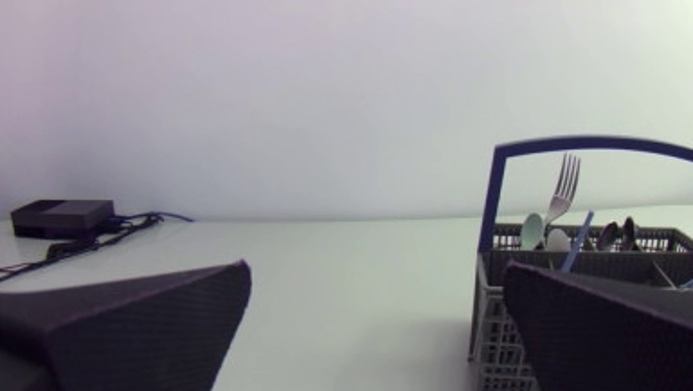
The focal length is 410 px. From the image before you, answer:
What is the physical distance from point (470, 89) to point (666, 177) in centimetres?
57.3

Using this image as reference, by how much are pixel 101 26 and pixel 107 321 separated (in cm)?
93.5

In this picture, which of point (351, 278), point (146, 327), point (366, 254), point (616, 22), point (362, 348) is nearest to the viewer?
point (146, 327)

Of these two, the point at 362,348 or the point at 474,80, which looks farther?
the point at 474,80

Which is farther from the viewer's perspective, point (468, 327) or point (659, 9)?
point (659, 9)

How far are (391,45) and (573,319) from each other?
735 millimetres

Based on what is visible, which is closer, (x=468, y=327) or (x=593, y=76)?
(x=468, y=327)

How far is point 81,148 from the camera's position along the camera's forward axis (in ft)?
2.638

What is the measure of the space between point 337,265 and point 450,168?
0.333 metres

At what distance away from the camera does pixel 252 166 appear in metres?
0.803

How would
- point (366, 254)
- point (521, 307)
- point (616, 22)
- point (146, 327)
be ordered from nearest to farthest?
point (146, 327) < point (521, 307) < point (366, 254) < point (616, 22)

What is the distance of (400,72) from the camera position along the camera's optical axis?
29.54 inches

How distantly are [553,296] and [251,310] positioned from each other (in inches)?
17.31

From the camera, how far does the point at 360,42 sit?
73.8 cm

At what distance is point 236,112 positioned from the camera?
77.8cm

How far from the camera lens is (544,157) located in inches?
30.78

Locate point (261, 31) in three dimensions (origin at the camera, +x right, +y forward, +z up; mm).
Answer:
(-169, 737, 315)

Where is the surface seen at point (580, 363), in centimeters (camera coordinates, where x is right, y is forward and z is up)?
(4.7, 6.8, -3.5)

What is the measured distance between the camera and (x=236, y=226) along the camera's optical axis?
0.792 meters

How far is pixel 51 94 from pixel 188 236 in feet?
1.707

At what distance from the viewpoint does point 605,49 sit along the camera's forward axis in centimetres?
71.7

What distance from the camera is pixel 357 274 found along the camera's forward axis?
56.9cm

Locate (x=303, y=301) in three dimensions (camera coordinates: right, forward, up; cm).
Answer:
(-5.5, 49.6, -13.3)
